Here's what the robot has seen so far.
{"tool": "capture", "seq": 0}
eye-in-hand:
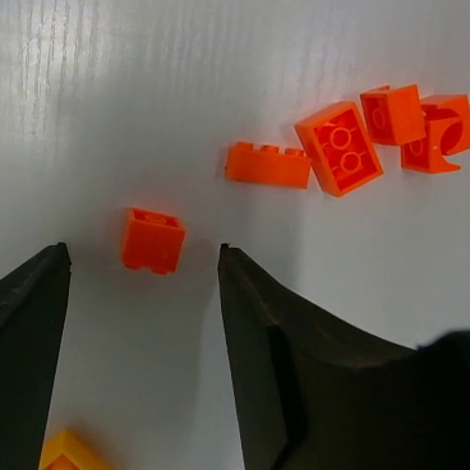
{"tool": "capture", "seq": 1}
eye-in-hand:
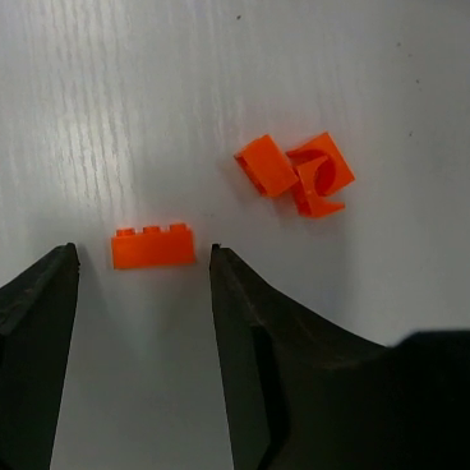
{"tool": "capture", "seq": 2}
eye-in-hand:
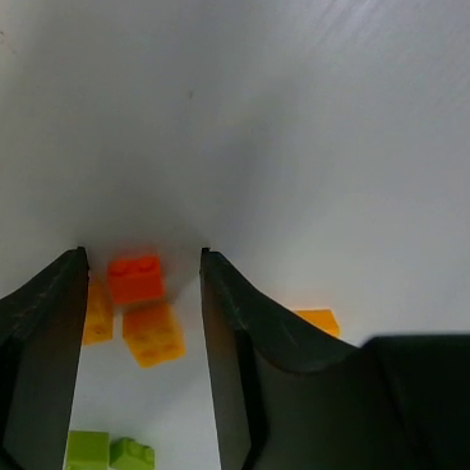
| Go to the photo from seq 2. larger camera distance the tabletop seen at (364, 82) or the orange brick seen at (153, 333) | orange brick |
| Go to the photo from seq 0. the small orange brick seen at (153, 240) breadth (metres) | 0.017 |
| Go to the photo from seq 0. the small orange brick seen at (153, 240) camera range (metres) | 0.143 |
